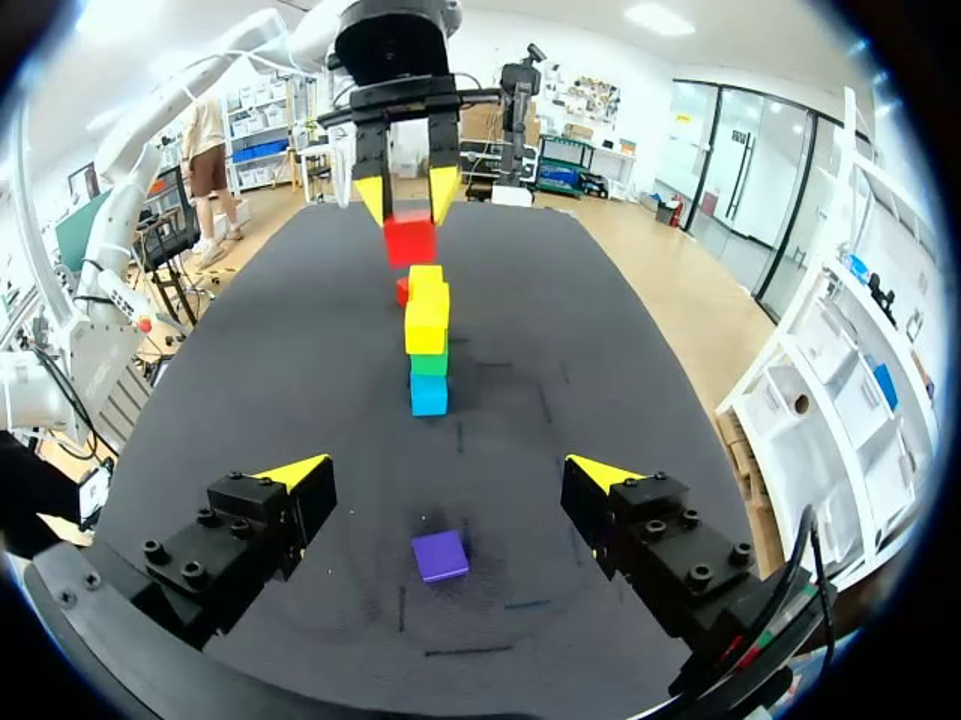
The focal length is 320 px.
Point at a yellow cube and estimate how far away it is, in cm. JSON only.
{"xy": [425, 318], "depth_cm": 24.0}
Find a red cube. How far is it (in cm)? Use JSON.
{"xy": [409, 231], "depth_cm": 18.7}
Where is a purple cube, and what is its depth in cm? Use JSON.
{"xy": [442, 561], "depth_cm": 16.4}
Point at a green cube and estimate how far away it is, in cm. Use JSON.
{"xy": [431, 366], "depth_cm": 25.8}
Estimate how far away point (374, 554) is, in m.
0.188
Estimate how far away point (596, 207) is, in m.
3.462
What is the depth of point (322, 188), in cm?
304.0
